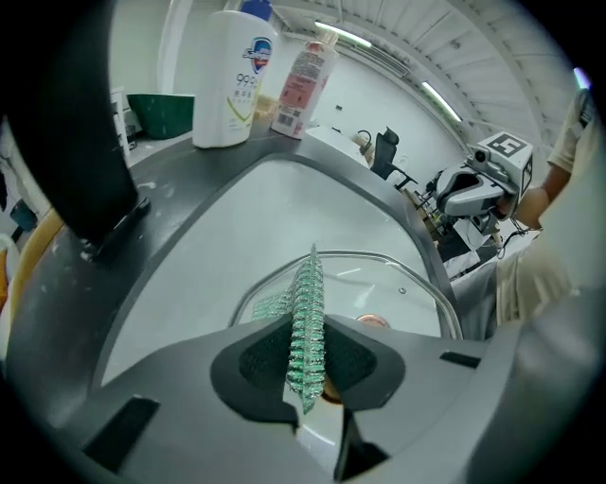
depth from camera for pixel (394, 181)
349.8 centimetres
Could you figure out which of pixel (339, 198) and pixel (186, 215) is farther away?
Pixel (339, 198)
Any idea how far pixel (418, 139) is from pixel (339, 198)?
496.2 centimetres
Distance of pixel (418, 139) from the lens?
277.1 centimetres
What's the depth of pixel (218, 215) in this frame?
10.3 centimetres
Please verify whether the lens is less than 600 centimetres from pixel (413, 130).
Yes
